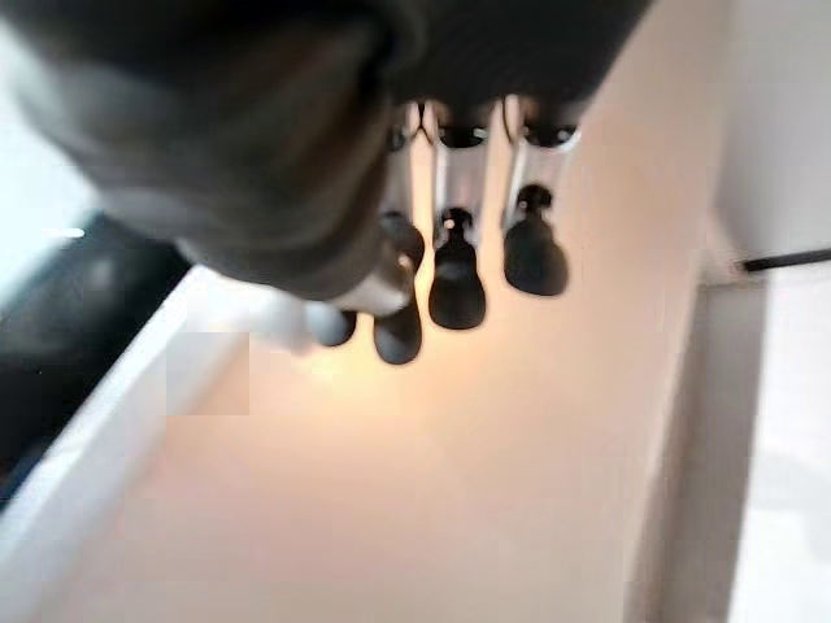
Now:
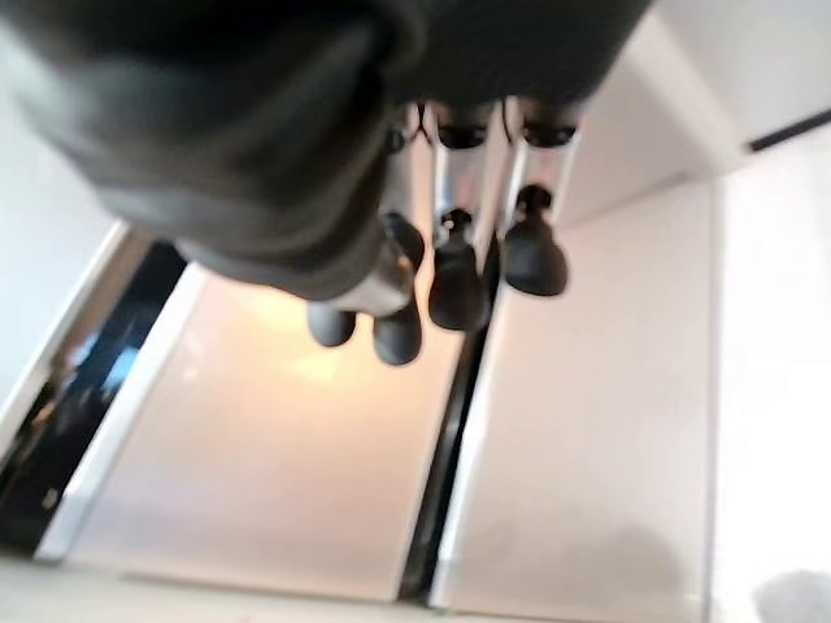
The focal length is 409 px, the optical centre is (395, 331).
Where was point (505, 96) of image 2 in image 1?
on the gripper
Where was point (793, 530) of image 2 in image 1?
out of view
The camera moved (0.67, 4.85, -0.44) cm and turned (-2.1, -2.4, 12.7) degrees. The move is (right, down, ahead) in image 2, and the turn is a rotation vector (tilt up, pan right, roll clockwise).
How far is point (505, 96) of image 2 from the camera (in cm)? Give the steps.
Match in image 1: it moves with the camera, so can't triangulate
Estimated depth: about 8.5 cm
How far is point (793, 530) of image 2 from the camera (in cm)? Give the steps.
Match in image 1: out of view, so can't triangulate
Estimated depth: about 58.4 cm
